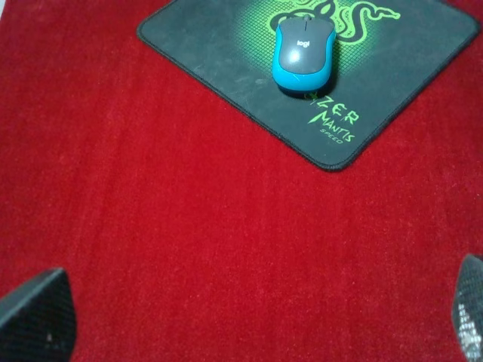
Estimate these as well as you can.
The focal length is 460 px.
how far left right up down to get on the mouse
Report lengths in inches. The move is 2.0 inches to the right and 0.9 inches up.
